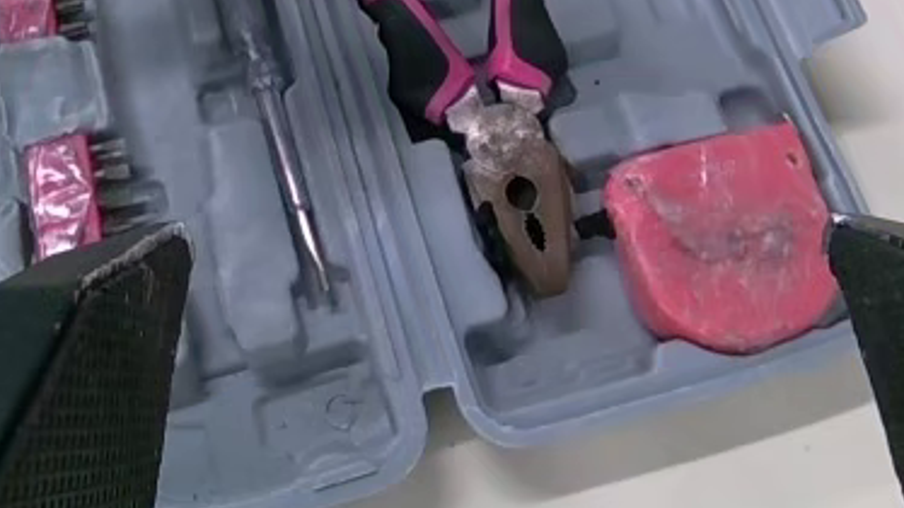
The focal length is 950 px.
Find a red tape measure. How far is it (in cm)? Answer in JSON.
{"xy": [716, 233], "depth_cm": 24.4}
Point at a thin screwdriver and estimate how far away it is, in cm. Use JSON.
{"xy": [269, 112], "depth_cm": 26.0}
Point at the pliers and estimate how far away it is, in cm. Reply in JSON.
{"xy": [455, 61], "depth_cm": 26.2}
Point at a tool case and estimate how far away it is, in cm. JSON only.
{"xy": [356, 419], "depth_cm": 22.9}
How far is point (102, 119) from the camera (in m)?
0.258
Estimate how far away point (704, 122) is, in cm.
26.2
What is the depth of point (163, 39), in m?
0.275
